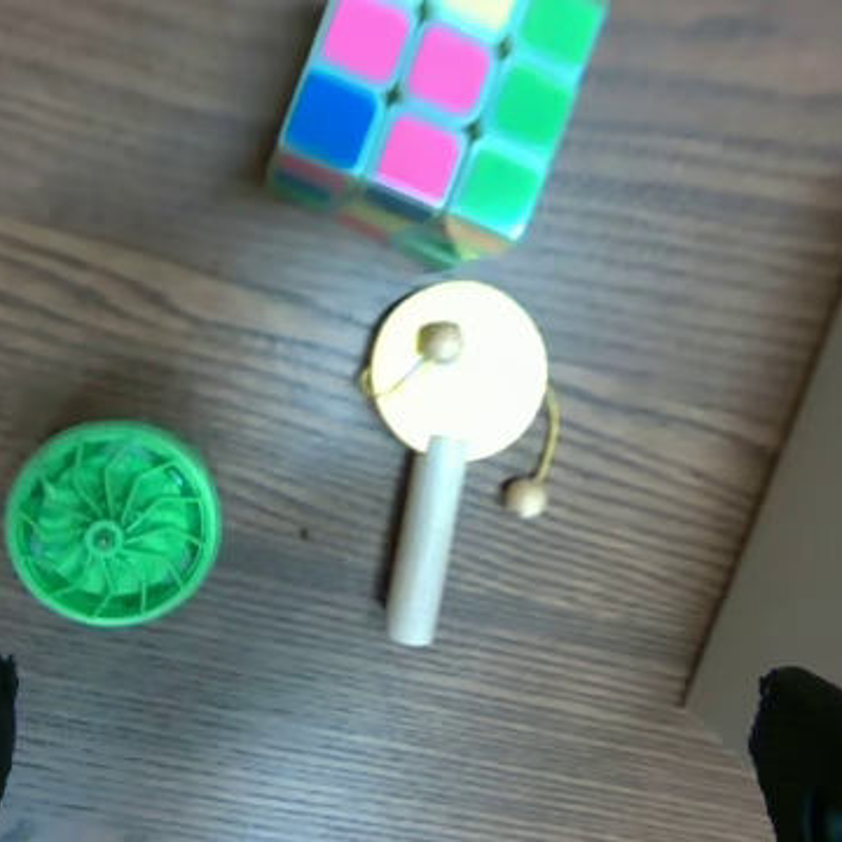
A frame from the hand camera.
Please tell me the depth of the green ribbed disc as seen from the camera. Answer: About 7 in
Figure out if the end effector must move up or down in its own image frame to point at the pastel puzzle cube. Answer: Up
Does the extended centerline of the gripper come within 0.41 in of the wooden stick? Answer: No
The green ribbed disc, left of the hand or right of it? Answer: Left
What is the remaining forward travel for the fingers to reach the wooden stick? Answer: About 5 in
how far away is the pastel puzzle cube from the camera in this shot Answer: About 6 in
